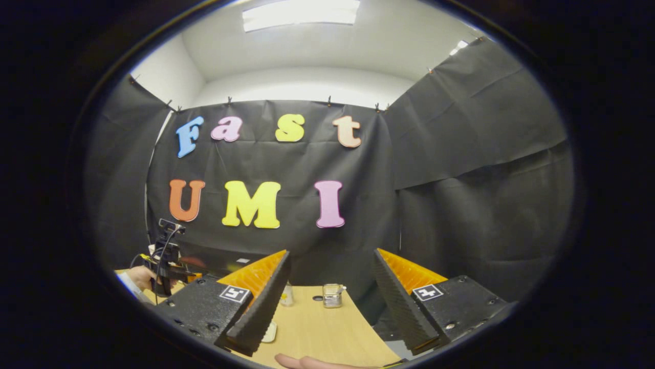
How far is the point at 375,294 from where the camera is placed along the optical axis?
0.881 m

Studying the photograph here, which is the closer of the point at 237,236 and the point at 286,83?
the point at 237,236

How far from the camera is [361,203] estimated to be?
101.9 cm

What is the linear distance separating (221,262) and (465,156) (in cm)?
146.8

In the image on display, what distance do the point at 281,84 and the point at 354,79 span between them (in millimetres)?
867

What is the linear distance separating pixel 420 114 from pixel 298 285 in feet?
4.677

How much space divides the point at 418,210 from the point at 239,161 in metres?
1.141

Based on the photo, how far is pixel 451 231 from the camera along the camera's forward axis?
23.52 inches

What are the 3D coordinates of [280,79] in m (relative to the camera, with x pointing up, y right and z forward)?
(1.328, -0.516, 1.348)

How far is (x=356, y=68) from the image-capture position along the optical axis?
173.9cm

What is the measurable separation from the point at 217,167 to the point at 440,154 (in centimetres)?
132.3

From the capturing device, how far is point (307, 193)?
97.5cm

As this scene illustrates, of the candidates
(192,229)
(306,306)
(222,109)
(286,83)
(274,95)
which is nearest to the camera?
(306,306)

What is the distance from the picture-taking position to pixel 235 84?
1.224 metres

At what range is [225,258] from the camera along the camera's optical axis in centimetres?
76.4

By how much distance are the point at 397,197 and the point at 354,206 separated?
1.004 ft

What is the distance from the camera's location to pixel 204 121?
884 mm

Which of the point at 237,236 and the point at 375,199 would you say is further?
the point at 375,199

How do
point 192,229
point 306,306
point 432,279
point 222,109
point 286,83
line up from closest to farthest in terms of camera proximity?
point 432,279, point 306,306, point 192,229, point 222,109, point 286,83

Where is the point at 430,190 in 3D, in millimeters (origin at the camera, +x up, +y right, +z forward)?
(-15, 549, 764)

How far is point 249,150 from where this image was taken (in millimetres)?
962

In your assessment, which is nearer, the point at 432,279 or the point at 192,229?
the point at 432,279

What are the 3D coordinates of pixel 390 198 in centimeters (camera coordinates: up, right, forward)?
(-7.6, 40.7, 103.1)
